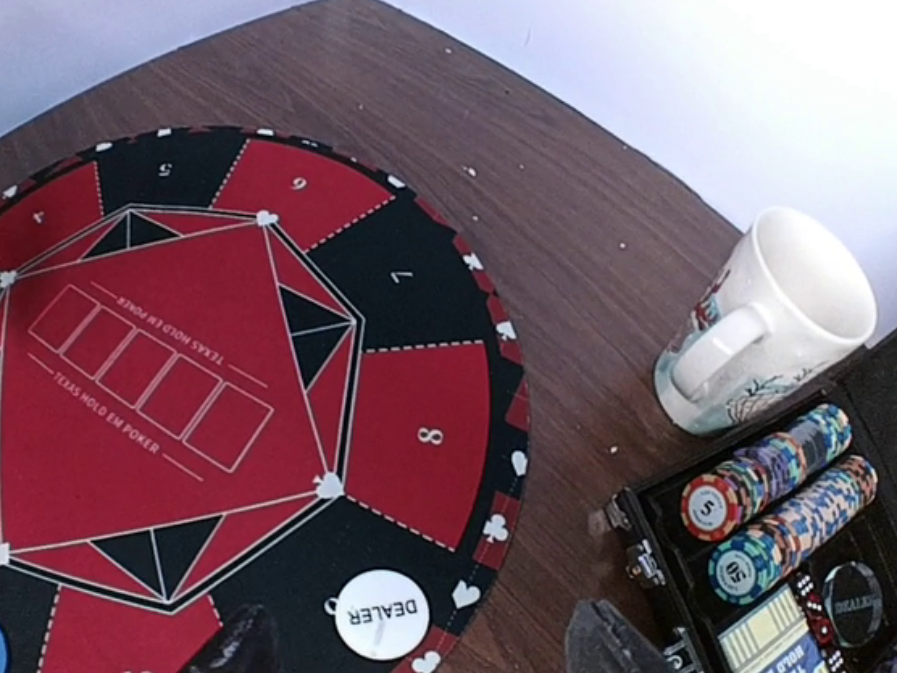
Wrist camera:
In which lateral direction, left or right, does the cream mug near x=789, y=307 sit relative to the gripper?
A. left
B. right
B.
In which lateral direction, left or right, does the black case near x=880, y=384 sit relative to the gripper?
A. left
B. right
B.
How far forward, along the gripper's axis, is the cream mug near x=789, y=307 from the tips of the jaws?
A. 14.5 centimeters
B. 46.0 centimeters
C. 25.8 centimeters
A.
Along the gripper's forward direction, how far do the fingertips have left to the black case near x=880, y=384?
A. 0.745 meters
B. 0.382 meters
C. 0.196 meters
C.
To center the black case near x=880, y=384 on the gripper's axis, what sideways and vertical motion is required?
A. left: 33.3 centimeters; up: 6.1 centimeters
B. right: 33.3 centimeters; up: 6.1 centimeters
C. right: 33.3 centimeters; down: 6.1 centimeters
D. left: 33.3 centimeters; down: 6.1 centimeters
C.
